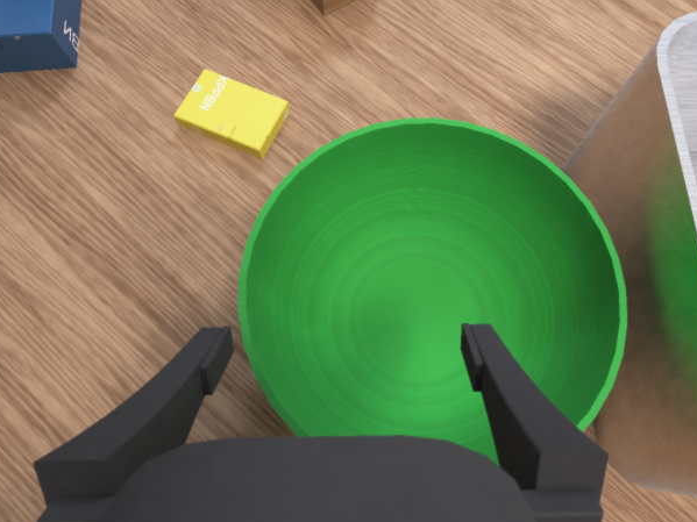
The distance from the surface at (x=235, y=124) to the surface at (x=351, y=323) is 0.131 m.
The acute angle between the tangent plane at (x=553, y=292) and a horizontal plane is 59 deg.
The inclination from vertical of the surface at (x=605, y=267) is 6 deg.
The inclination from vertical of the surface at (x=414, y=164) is 21 deg.
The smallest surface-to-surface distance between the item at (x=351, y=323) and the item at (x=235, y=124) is 0.063 m.
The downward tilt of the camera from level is 71 deg.
